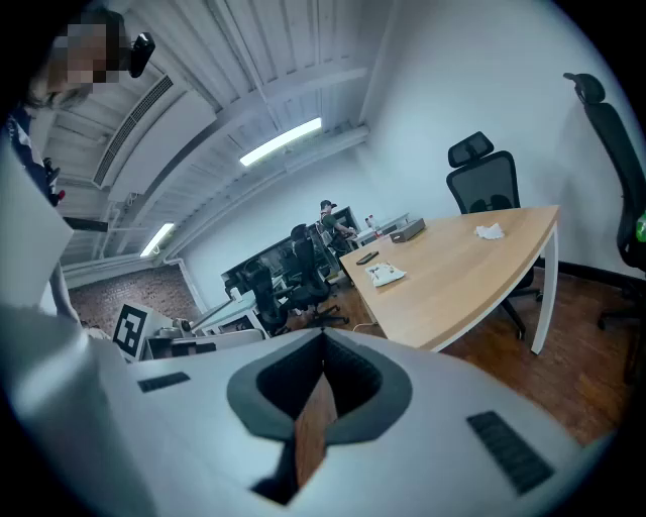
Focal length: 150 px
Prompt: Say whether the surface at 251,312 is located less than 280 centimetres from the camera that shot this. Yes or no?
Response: Yes

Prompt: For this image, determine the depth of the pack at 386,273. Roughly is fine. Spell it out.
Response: Fifty-one centimetres

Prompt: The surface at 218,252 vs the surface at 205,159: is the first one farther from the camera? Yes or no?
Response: Yes

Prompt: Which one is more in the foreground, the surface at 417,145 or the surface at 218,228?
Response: The surface at 417,145

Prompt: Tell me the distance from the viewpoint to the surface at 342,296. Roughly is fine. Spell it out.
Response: Two hundred forty centimetres

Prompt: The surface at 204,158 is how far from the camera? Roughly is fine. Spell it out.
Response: One hundred eighty-four centimetres

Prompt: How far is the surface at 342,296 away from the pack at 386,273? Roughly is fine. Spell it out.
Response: One hundred ninety-eight centimetres

